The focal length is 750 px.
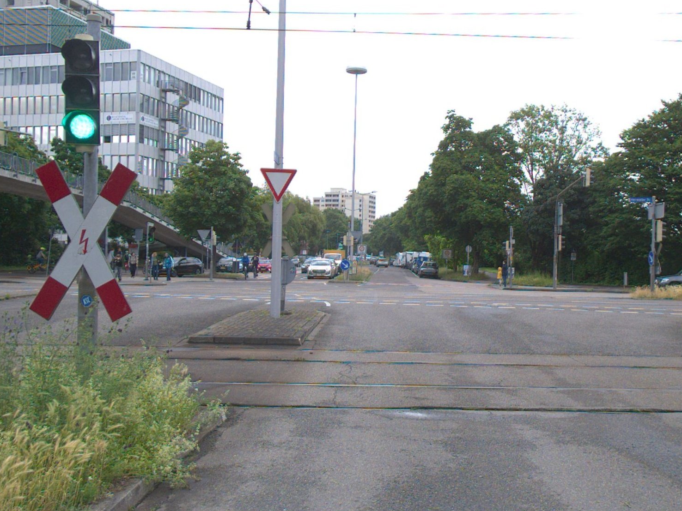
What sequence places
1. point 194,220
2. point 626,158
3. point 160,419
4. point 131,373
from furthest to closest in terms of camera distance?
point 626,158 > point 194,220 > point 160,419 > point 131,373

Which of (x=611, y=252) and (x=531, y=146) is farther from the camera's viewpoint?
(x=531, y=146)

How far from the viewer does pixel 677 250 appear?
2361 inches

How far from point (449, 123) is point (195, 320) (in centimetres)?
5343

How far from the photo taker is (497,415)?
7.52 metres

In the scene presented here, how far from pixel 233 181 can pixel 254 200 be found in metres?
4.42

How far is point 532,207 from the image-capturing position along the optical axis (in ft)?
200

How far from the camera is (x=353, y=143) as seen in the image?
5252 cm

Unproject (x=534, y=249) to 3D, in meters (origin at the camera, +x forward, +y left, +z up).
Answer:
(68.81, -18.09, 0.47)

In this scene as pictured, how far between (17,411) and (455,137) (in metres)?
63.2

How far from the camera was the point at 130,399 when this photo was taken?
17.9ft

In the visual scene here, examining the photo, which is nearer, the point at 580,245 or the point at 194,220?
the point at 194,220

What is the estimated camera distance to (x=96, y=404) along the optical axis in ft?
16.8

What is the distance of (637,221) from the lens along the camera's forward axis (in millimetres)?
52362

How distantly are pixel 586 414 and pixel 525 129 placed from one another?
6697cm

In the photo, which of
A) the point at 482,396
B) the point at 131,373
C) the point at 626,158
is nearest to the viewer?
the point at 131,373

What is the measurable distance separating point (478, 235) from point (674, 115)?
18728mm

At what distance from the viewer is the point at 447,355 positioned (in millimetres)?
12394

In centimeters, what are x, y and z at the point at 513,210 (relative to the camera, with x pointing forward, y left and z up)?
(6487, -1513, 378)

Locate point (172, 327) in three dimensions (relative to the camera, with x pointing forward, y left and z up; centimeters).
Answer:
(1557, 346, -140)

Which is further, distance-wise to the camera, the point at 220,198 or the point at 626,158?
the point at 626,158

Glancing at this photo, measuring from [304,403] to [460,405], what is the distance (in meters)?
1.68

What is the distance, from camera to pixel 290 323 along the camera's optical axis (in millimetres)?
15828
